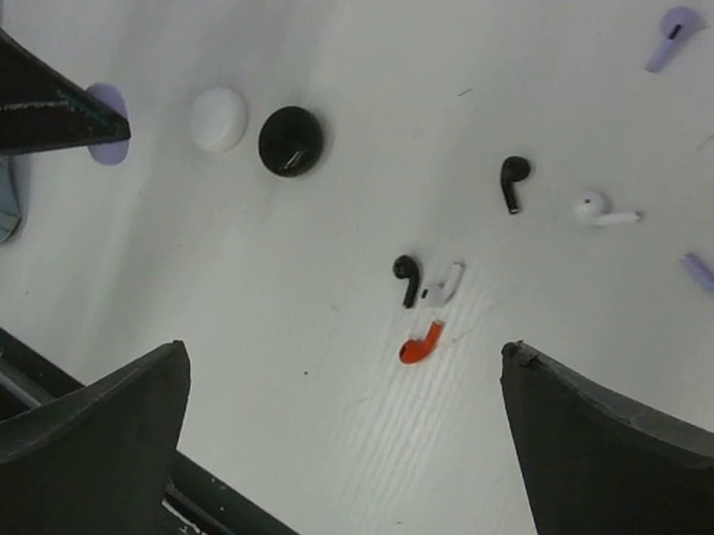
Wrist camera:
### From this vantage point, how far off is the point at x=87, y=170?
about 50.5 centimeters

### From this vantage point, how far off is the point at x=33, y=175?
about 54.4 centimeters

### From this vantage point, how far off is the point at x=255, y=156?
about 41.7 centimeters

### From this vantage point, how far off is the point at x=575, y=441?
about 10.2 centimeters

